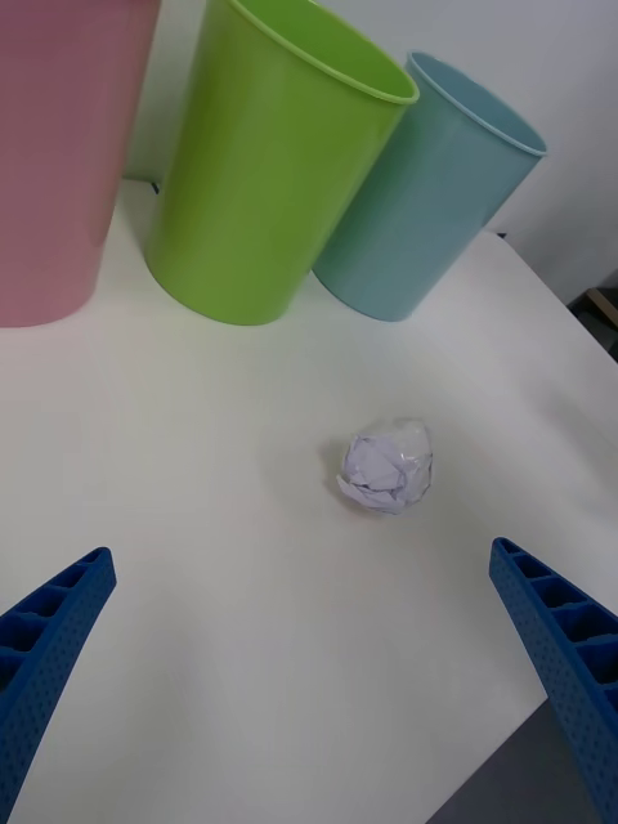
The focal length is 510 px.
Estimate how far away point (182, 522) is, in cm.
33.3
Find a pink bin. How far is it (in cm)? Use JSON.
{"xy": [58, 156], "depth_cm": 28.5}
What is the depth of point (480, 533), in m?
0.450
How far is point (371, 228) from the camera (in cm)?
51.9
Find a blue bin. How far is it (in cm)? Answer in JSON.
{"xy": [417, 195], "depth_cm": 47.9}
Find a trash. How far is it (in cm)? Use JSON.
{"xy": [384, 466], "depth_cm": 36.8}
